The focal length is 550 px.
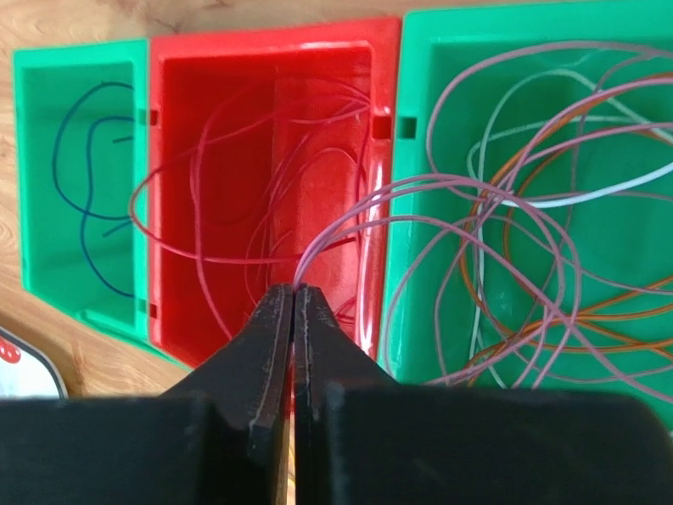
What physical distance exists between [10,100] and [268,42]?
0.363 m

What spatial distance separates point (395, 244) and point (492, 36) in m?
0.067

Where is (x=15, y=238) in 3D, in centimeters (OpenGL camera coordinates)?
(-29.1, 1.3, -47.2)

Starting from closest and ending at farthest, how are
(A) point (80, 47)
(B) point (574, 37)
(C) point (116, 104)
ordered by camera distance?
1. (B) point (574, 37)
2. (A) point (80, 47)
3. (C) point (116, 104)

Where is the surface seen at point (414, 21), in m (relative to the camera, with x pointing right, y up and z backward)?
(0.023, 0.070, -0.164)

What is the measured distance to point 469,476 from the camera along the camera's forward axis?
0.032 metres

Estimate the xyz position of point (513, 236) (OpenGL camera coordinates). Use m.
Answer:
(0.072, 0.007, -0.231)

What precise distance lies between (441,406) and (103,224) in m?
0.350

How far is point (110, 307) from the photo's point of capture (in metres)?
0.348

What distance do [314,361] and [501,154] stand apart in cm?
15.0

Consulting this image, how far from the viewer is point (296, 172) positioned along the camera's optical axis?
290mm

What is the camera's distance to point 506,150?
0.214 meters

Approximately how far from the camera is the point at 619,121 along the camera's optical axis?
207 millimetres

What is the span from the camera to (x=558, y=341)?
0.752 feet

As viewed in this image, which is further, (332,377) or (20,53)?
(20,53)

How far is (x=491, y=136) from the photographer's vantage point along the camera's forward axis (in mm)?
206

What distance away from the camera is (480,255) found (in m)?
0.214

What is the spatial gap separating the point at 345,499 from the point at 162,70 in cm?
22.7

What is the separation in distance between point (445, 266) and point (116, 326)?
225 mm

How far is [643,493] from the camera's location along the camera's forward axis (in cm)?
3.2

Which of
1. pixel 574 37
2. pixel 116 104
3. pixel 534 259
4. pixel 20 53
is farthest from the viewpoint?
pixel 116 104

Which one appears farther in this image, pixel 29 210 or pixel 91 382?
pixel 91 382

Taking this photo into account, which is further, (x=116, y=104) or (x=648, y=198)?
(x=116, y=104)
